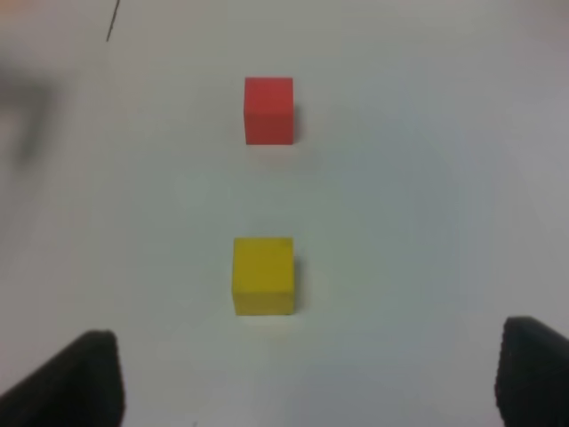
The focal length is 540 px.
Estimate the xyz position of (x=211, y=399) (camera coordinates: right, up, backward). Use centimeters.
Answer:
(-4.7, -11.6, -34.0)

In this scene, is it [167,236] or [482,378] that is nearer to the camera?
[482,378]

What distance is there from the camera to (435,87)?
510 mm

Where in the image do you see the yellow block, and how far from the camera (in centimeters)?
[264, 275], 35.0 centimeters

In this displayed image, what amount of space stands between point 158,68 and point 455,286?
0.33 m

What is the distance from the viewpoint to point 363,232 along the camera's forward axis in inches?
16.32

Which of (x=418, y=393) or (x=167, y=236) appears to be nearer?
(x=418, y=393)

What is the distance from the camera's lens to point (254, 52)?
21.01 inches

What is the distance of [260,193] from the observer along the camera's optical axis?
0.43 meters

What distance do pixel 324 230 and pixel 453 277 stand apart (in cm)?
10.0

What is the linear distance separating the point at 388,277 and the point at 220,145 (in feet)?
0.60

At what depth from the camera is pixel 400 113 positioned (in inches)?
19.27

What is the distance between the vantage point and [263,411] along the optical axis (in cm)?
33.7

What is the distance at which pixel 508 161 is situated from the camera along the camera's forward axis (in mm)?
458

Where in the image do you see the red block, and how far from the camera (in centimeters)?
(268,108), 43.1 centimeters

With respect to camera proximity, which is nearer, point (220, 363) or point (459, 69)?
point (220, 363)

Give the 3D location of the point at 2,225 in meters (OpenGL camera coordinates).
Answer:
(-0.214, -0.008, -0.413)

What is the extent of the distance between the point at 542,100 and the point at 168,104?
34.2cm

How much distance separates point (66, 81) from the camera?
50.5 centimetres
